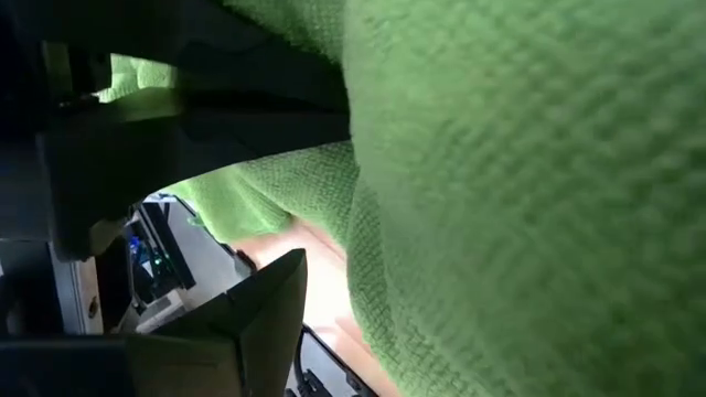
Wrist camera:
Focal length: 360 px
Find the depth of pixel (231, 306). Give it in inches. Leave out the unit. 2.7
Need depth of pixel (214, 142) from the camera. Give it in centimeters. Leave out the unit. 9.6
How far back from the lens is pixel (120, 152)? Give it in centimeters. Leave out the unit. 8.3
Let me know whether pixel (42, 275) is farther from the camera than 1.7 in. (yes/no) yes
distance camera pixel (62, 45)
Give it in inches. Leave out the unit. 3.3
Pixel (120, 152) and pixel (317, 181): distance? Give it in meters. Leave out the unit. 0.062
